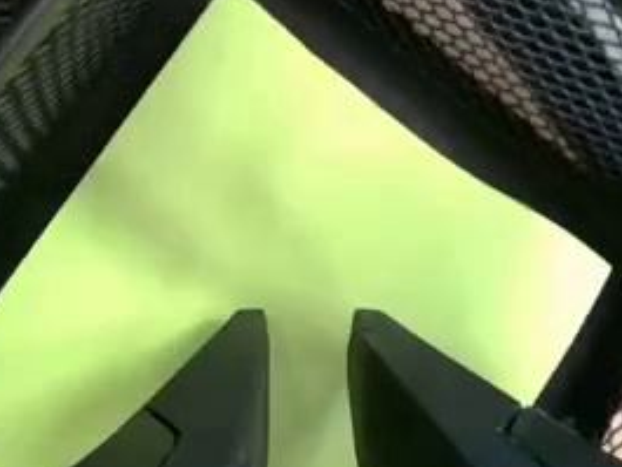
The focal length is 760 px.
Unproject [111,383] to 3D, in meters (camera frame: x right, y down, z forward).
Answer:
(-0.028, 0.021, 0.107)

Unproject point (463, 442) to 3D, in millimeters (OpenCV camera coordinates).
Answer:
(14, 19, 70)

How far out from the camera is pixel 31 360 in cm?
10.4

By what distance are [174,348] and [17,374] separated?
22 mm

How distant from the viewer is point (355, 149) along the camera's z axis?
0.13 meters

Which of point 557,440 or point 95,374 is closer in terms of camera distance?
point 557,440

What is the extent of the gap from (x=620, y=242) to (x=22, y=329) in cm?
10.7

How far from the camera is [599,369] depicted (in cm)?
14.2

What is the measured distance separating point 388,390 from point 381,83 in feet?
0.20

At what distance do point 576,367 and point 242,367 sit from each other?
3.11 inches

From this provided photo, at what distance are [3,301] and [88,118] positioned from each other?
30 mm

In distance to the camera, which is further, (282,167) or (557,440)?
(282,167)

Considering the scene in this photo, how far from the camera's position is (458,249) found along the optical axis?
0.427 feet

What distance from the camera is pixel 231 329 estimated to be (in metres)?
0.10

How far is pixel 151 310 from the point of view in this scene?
0.361ft

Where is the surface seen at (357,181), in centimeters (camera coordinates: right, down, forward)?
(0.7, -0.8, 12.5)

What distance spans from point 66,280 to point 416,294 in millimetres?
56

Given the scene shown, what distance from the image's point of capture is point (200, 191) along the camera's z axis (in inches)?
4.50

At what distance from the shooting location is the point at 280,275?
11.8 cm

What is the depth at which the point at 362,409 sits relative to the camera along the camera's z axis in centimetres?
9.9
